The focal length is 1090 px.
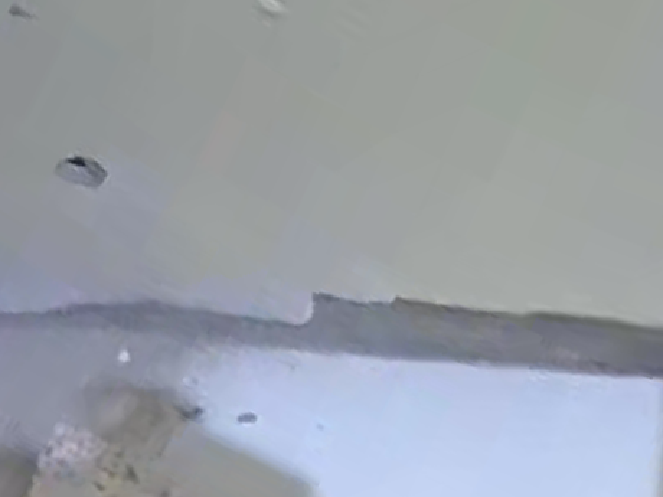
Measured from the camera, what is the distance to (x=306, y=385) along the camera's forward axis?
68.5 centimetres

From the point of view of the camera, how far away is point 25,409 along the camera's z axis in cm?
68.7

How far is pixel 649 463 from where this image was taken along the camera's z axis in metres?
0.673

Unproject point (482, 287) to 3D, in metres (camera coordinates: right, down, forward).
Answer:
(0.091, 0.024, 0.667)

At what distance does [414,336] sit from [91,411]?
0.695 ft

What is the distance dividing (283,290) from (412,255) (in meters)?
0.083

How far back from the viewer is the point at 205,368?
687 mm

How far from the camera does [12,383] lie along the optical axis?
685 mm

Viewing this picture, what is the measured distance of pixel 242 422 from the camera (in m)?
0.686

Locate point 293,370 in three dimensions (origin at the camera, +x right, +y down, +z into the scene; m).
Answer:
(-0.024, 0.078, 0.687)

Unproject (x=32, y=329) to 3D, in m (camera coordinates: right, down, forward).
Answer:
(-0.190, 0.051, 0.685)

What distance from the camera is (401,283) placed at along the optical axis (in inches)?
26.31

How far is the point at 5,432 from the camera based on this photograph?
685 millimetres

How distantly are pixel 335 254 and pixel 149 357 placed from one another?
13.9 cm

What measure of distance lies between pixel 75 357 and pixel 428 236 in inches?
9.32

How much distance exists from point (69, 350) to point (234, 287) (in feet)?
0.375

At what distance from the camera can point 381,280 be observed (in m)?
0.669

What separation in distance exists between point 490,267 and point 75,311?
0.856ft
